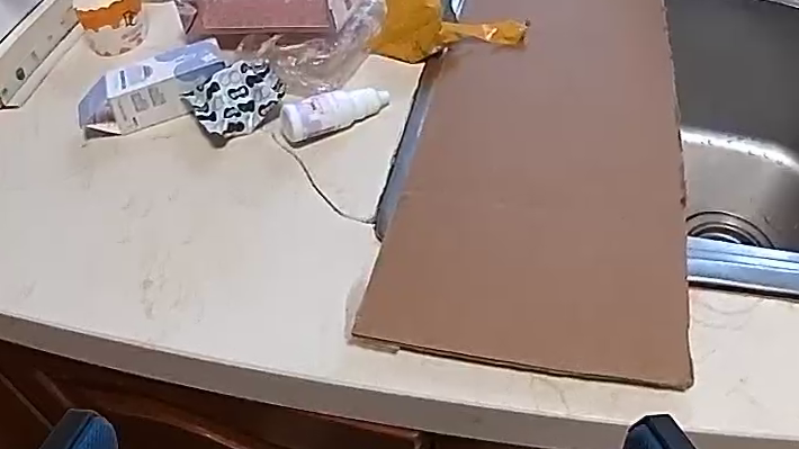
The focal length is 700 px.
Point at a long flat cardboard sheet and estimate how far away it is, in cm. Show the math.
Location: (551, 145)
Edges: (409, 121), (683, 166)
Span in pixels = sqrt((683 - 409)^2 + (166 - 121)^2) = 278 px
Real span ≈ 17.9 cm
Distance from the camera = focal length * real span / span in pixels = 700 * 17.9 / 278 = 45.1 cm
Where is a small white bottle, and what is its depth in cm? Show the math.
Location: (334, 114)
Edges: (280, 129), (390, 95)
Span in pixels = sqrt((390 - 280)^2 + (129 - 95)^2) = 115 px
Real span ≈ 7.9 cm
Distance from the camera = focal length * real span / span in pixels = 700 * 7.9 / 115 = 48.1 cm
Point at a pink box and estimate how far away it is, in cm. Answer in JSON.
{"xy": [263, 7], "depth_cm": 48.7}
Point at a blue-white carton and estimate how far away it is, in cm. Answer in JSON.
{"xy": [140, 89], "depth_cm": 45.7}
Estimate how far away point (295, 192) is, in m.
0.422
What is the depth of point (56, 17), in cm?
57.7
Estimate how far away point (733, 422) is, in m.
0.297
